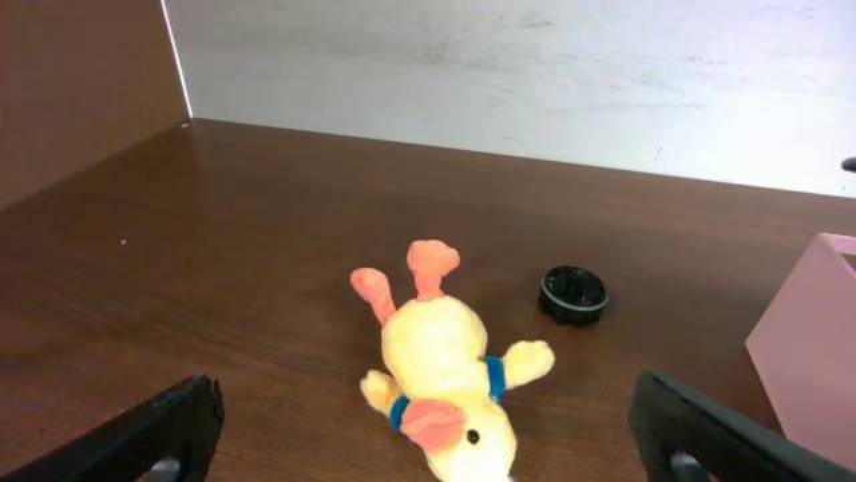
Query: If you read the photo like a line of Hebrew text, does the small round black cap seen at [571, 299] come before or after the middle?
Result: before
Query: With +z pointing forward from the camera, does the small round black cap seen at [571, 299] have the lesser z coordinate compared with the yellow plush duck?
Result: no
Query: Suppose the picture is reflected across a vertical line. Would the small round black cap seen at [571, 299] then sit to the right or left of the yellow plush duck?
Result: left
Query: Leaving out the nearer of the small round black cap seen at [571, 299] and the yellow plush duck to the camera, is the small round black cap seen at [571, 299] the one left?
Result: yes
